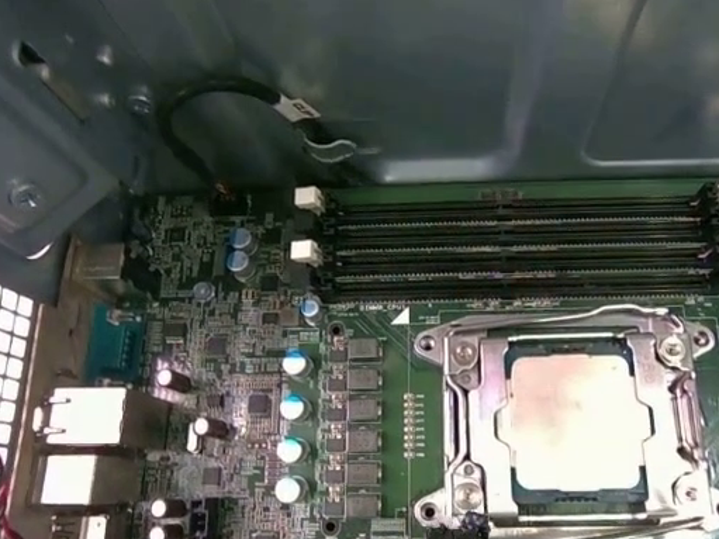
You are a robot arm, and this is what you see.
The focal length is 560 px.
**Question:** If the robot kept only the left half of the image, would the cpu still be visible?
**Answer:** no

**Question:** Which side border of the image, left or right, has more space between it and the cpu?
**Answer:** left

